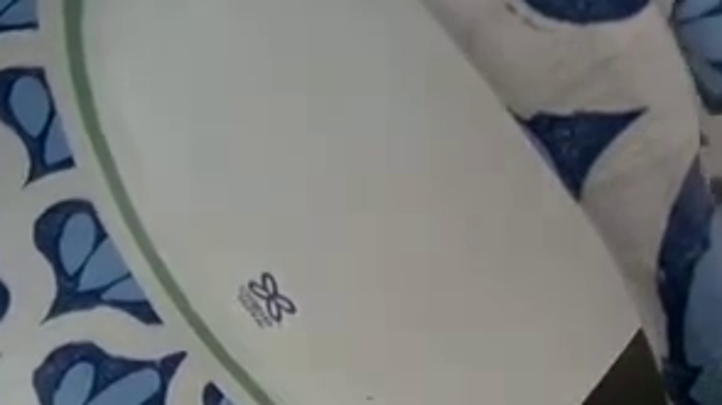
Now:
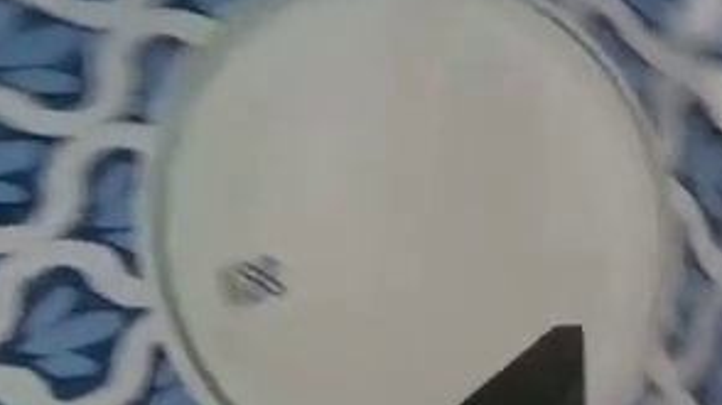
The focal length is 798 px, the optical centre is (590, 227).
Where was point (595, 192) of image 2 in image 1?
hidden
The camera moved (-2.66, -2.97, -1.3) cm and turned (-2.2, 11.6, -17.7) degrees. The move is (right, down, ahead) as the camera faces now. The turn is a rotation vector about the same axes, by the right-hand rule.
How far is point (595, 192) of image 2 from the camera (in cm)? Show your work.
In image 1: hidden, so can't triangulate
Estimated depth ≈ 17.0 cm
